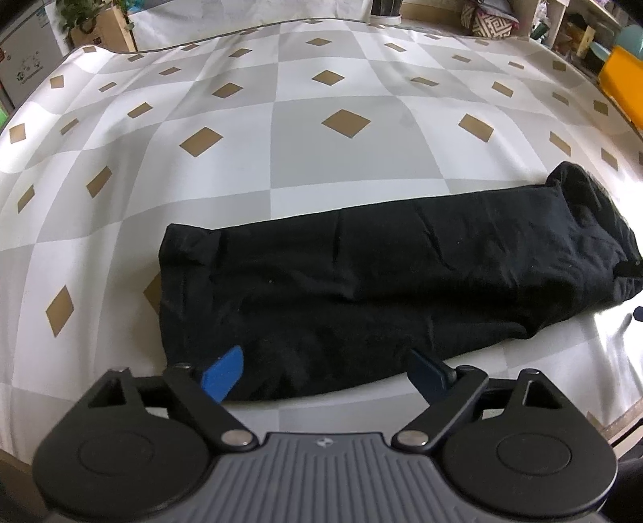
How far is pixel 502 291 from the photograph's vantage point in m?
0.19

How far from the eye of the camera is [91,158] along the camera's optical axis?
0.34m

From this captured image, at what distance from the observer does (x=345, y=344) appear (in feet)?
0.62

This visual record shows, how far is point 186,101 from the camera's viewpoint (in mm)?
404

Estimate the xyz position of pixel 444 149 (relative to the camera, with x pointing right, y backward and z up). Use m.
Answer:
(0.135, -0.293, 0.145)

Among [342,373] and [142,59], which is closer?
[342,373]

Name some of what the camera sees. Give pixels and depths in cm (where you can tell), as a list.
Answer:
- checkered tablecloth (321,133): 30.2 cm
- patterned bag (488,20)
- yellow box (622,81)
- black garment (382,274): 20.3 cm

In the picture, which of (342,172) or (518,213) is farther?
(342,172)

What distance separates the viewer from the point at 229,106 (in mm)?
381

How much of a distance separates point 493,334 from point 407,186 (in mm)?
156

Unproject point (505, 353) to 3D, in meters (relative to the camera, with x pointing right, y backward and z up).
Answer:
(0.141, -0.196, -0.058)

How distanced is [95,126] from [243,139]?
35.3 cm

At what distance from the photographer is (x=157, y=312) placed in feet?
0.70

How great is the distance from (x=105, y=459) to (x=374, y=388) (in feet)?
0.57

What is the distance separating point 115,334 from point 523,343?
1.115ft

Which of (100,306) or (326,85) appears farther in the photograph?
(326,85)

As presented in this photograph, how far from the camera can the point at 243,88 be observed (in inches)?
16.21

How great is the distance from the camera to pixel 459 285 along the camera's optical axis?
19.5 centimetres
